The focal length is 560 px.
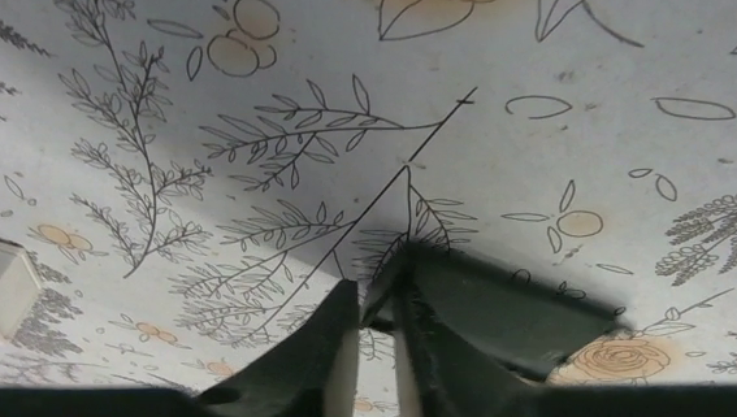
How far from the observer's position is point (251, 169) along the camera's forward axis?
0.13m

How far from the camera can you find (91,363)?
0.885ft

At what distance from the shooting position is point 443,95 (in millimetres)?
99

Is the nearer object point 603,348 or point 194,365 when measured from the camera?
point 603,348

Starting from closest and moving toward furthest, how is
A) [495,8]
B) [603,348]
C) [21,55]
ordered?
1. [495,8]
2. [21,55]
3. [603,348]

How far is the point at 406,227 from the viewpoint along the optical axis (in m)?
0.13

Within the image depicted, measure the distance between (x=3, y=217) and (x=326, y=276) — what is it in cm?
10.1

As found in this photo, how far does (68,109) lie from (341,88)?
0.209ft

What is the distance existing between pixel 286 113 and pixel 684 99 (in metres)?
0.07

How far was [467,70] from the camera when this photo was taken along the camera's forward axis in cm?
9.4

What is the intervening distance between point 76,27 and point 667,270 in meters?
0.13

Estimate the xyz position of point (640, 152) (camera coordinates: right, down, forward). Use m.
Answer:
(0.049, -0.010, 0.099)

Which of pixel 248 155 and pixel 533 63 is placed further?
pixel 248 155

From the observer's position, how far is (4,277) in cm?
17.7

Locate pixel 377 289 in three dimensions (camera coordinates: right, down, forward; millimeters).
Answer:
(3, 22, 152)

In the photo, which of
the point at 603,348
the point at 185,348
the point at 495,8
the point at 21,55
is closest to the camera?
the point at 495,8

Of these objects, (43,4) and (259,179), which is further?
(259,179)

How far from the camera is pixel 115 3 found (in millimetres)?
98

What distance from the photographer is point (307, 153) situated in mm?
119

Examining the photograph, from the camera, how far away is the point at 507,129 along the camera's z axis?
0.10 meters

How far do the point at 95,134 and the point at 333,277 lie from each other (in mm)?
69

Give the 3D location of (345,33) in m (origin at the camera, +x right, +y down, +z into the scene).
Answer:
(-0.004, -0.029, 0.093)
